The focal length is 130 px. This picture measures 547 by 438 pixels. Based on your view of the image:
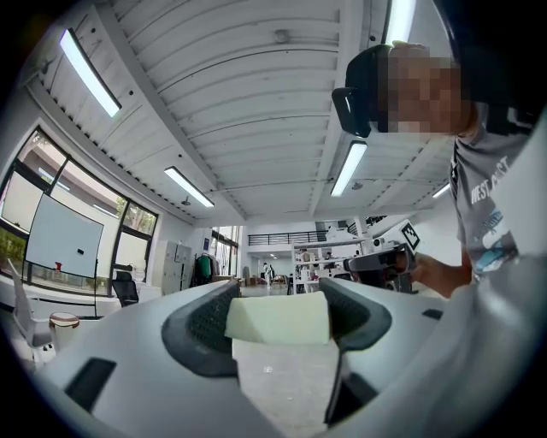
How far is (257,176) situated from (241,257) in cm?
429.1

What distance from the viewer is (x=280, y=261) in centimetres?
597.9

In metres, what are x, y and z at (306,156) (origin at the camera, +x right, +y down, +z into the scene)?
(0.496, -0.978, 1.867)

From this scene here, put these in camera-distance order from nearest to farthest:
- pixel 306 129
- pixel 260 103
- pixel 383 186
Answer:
pixel 260 103, pixel 306 129, pixel 383 186

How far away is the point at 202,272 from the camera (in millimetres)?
3698

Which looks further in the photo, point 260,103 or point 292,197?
point 292,197

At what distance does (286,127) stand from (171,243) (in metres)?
3.45

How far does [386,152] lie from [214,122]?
269.5cm

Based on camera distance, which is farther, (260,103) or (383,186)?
(383,186)

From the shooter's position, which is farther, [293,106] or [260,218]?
[260,218]

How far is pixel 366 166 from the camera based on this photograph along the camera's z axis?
2.01m

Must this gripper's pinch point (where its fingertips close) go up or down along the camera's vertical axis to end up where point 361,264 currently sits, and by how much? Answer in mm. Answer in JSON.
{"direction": "down", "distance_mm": 32}

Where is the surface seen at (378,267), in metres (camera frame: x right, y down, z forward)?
(0.193, 0.092, 0.192)

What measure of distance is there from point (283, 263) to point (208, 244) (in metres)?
3.49

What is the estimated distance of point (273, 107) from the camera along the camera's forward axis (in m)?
1.17

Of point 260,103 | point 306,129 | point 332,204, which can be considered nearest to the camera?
point 260,103

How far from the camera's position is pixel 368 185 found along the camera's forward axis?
250.9 centimetres

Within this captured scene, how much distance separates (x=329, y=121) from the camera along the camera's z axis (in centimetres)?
129.0

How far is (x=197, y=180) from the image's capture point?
2.27 m

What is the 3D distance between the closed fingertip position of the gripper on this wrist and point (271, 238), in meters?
5.57

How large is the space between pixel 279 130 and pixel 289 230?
15.114 ft

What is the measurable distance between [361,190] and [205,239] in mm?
5442

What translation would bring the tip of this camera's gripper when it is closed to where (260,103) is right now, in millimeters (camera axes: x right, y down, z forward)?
(-169, -1315, 1019)

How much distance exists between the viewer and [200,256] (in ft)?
13.83

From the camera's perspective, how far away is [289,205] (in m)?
3.42

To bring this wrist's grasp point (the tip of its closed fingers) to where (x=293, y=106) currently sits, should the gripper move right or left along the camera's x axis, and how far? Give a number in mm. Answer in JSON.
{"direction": "right", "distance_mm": 202}

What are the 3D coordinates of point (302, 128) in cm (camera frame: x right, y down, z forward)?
(36.1, -115.1, 142.9)
